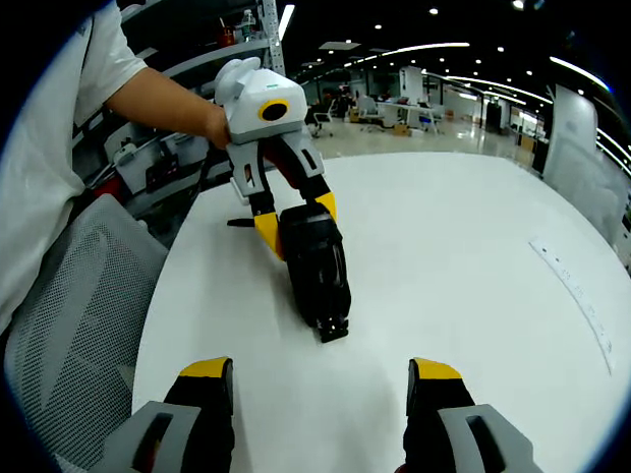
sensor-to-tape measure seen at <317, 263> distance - 0.170m
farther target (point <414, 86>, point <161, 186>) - point <414, 86>
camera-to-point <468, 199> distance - 0.341m
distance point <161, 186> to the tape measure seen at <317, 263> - 1.291m
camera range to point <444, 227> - 0.281m
